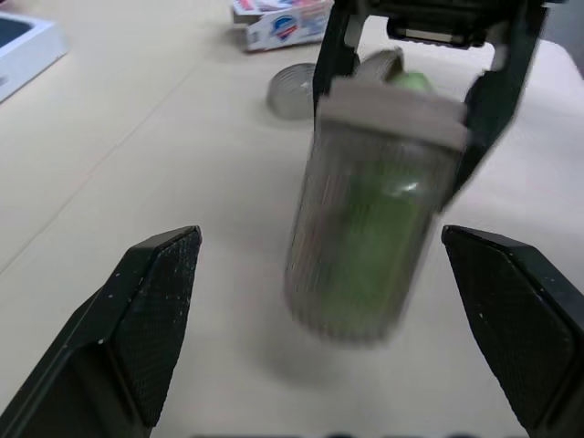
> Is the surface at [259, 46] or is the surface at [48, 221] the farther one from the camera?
the surface at [259, 46]
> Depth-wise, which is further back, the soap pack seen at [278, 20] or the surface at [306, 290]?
the soap pack seen at [278, 20]
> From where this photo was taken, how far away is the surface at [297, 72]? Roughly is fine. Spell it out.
twenty-eight centimetres
